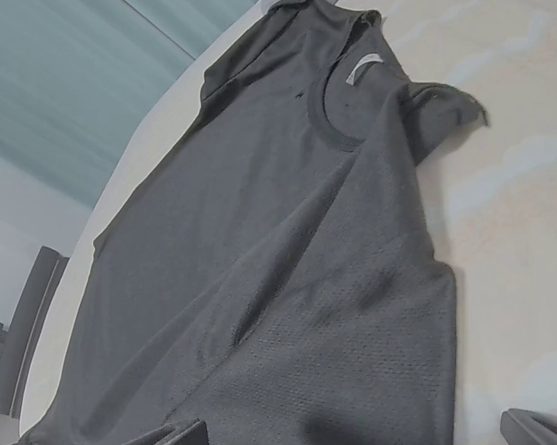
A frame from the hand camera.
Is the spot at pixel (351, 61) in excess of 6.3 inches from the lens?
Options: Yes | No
Yes
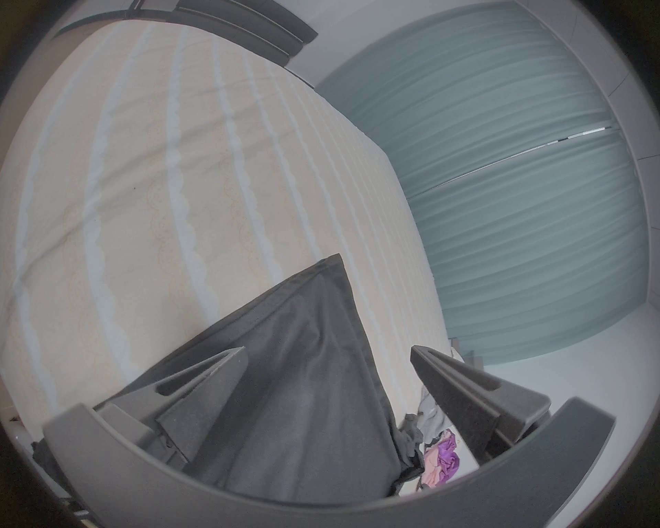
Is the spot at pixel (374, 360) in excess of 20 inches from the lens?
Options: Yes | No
No
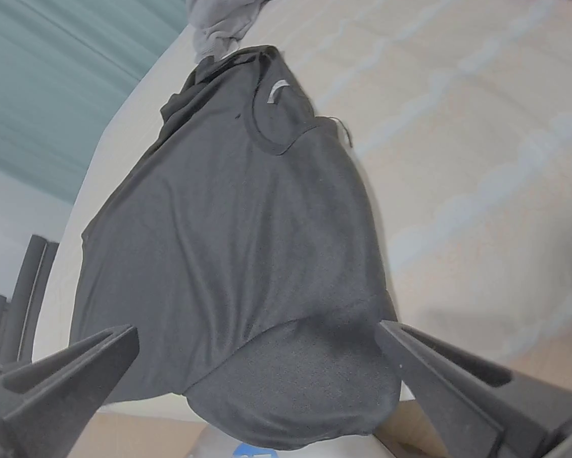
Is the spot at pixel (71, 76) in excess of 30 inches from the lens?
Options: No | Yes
Yes
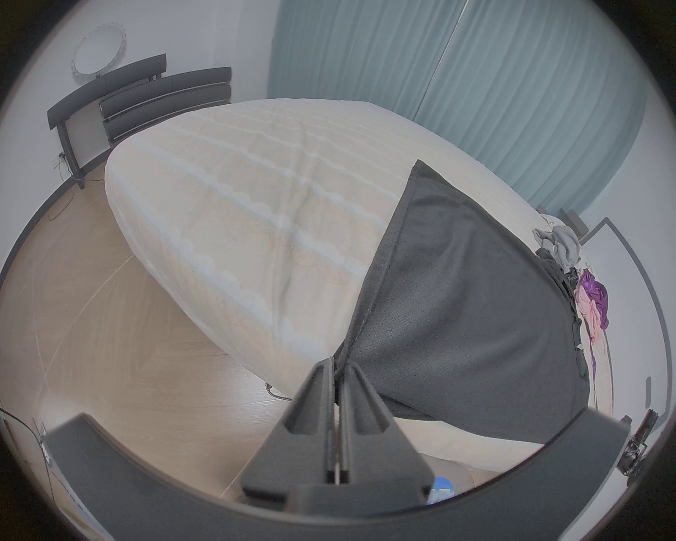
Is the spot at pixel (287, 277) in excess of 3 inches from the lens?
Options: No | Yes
Yes
